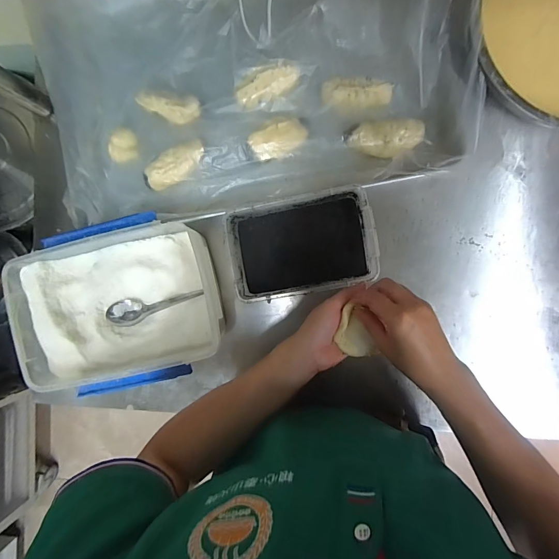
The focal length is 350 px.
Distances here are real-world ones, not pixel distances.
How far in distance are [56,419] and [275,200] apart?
1.56 metres

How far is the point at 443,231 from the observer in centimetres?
53.8

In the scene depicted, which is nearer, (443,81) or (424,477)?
(424,477)

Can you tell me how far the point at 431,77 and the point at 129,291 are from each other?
55.5cm

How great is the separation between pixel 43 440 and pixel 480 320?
1706 mm

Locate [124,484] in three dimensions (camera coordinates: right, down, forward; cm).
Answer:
(-13.4, 17.7, 30.2)

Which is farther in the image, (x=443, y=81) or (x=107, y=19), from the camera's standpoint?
(x=107, y=19)

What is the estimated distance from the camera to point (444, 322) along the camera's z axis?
1.778 ft

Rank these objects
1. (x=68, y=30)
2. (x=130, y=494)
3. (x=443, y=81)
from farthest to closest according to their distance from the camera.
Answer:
(x=68, y=30) → (x=443, y=81) → (x=130, y=494)

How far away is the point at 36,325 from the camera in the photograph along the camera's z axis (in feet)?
1.79

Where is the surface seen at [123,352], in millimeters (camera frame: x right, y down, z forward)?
(-245, 114, 545)

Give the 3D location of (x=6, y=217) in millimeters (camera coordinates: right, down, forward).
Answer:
(-846, -191, 1064)

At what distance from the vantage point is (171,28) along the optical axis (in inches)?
21.98

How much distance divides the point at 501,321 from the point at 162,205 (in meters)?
0.57

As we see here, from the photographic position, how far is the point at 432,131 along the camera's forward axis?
1.682 feet

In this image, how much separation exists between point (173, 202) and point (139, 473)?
0.41 metres

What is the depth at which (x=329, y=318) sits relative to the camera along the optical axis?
426 millimetres

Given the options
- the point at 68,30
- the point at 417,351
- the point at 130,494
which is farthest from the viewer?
the point at 68,30

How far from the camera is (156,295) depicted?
1.821ft

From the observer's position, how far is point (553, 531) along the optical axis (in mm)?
322

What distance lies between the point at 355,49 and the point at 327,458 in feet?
1.69

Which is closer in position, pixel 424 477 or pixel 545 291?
pixel 424 477

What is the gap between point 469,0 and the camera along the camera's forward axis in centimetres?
43.2
